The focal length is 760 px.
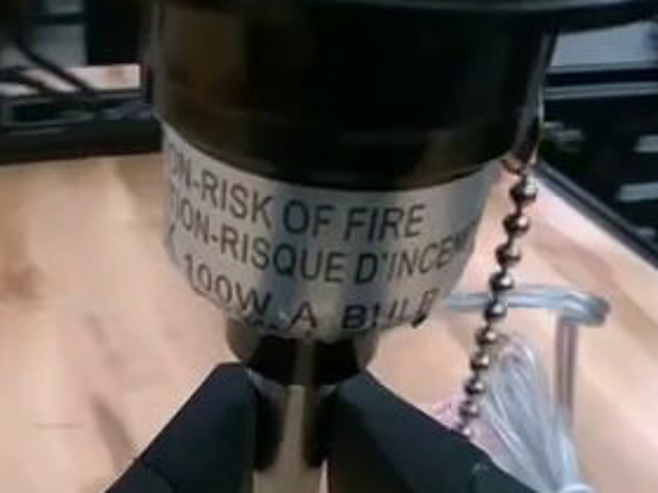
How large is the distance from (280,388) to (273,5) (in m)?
0.045

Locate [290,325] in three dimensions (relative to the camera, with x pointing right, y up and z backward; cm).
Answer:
(-0.4, -0.8, -8.0)

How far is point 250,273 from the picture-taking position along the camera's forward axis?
7.9cm

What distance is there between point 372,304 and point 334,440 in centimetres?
2.5

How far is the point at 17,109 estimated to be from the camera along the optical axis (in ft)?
1.444

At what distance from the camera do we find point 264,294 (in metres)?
0.079

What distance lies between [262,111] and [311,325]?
2.3 cm

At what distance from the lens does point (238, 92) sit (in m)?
0.070

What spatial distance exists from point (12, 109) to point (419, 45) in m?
0.427

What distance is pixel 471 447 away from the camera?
0.079 m

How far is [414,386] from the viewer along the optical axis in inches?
12.08

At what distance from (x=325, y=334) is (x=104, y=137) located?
0.396 meters

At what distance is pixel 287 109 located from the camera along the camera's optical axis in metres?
0.069

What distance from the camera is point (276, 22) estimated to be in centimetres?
6.5

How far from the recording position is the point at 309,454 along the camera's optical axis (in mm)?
93

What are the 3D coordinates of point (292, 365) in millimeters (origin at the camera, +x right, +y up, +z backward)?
(-4, -13, -86)

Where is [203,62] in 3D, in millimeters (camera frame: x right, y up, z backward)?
(-12, 17, -70)

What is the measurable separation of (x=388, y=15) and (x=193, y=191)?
0.028 m
